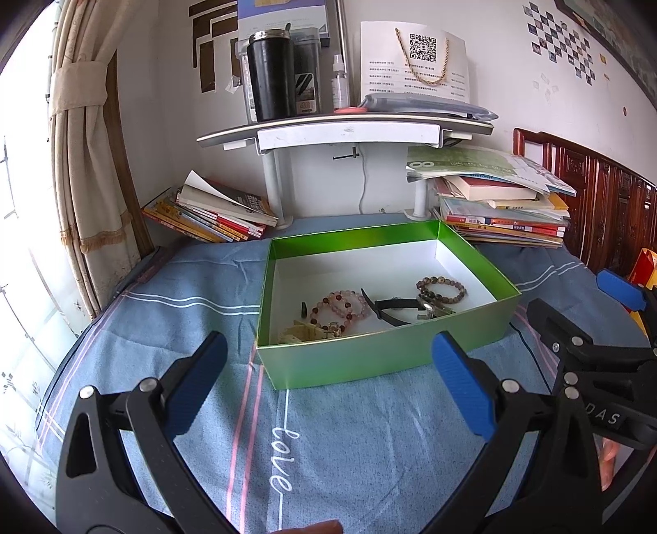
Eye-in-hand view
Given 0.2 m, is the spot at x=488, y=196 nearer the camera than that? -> no
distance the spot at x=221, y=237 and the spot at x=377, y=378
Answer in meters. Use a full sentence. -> Between the spot at x=221, y=237 and the spot at x=377, y=378, the distance is 0.438 m.
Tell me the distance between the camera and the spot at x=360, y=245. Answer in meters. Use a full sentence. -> The camera's distance to the spot at x=360, y=245 comes out to 0.394 m.
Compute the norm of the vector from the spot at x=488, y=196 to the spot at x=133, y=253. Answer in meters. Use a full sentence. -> The distance separating the spot at x=488, y=196 and the spot at x=133, y=253 is roughly 0.713 m.
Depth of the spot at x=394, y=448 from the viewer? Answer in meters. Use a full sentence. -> From the lens, the spot at x=394, y=448 is about 0.174 m away.
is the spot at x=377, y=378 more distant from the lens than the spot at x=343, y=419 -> yes
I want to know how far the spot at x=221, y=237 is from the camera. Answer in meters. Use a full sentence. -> The range from the camera to the spot at x=221, y=237 is 0.524 m.
